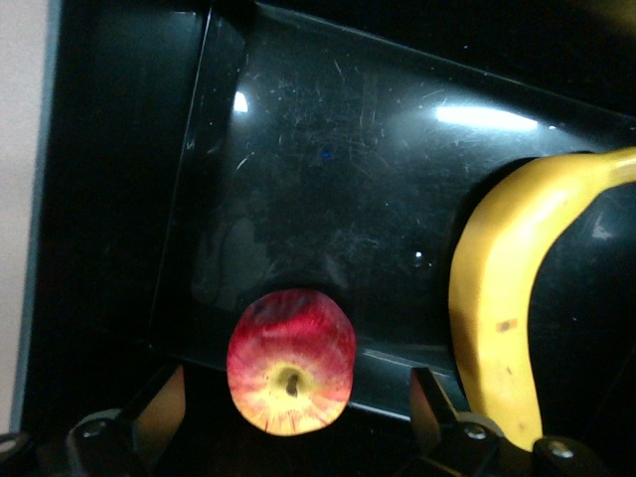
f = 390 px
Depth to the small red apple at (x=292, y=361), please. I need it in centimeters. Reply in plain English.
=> The estimated depth of the small red apple at (x=292, y=361) from the camera is 18.0 cm.
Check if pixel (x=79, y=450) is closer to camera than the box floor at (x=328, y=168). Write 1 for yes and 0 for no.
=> 1
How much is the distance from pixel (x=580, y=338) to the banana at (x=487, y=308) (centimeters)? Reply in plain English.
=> Taking depth into account, pixel (x=580, y=338) and the banana at (x=487, y=308) are 9.4 cm apart.
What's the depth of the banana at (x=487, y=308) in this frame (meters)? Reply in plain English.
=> From the viewpoint of this photo, the banana at (x=487, y=308) is 0.196 m away.
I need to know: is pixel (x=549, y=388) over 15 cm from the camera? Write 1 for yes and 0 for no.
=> 1
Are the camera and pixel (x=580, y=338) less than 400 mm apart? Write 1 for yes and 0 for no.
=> 1
